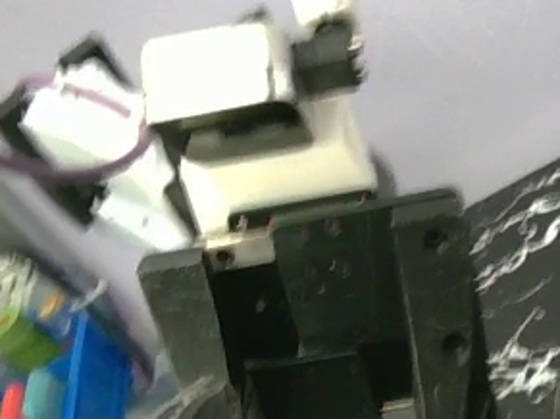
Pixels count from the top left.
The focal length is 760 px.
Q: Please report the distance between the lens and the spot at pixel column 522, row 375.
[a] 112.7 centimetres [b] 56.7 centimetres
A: [b] 56.7 centimetres
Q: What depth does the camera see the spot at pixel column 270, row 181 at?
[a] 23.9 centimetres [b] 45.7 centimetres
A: [a] 23.9 centimetres
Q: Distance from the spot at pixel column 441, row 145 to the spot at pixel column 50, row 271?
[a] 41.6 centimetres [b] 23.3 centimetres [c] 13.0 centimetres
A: [a] 41.6 centimetres
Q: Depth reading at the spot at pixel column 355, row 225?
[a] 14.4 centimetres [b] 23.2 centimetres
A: [b] 23.2 centimetres
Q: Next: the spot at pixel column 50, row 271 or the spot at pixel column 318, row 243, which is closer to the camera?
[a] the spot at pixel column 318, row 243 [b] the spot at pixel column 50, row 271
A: [a] the spot at pixel column 318, row 243
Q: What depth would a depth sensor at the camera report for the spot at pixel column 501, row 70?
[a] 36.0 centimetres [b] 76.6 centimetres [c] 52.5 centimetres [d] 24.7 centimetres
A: [b] 76.6 centimetres
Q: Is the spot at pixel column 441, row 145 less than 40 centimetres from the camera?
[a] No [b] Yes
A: [a] No
